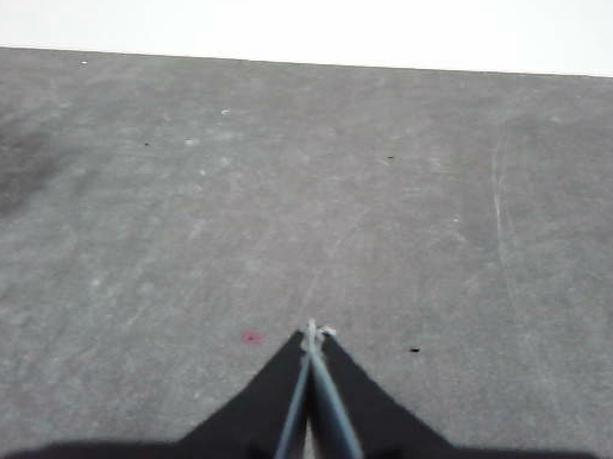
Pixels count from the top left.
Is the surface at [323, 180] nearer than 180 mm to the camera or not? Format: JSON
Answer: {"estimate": false}
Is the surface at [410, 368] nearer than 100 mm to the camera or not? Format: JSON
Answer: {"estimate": false}
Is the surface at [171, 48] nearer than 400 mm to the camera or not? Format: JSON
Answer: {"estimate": false}
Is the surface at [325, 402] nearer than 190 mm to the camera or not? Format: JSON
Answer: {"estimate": true}
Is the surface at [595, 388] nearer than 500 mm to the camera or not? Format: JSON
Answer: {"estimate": true}
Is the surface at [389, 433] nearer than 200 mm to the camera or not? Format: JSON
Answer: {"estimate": true}
